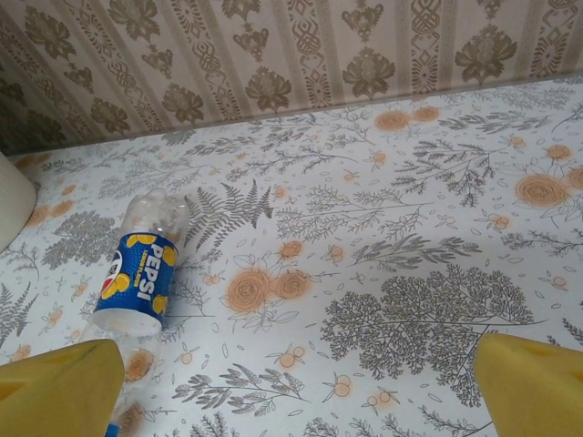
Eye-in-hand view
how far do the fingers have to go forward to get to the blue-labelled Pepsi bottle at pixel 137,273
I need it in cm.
18.5 centimetres.
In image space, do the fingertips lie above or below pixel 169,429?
Above.
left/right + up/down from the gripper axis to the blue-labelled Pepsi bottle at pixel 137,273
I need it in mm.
Left 134 millimetres, down 99 millimetres.
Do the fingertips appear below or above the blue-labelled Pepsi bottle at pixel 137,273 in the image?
Below.
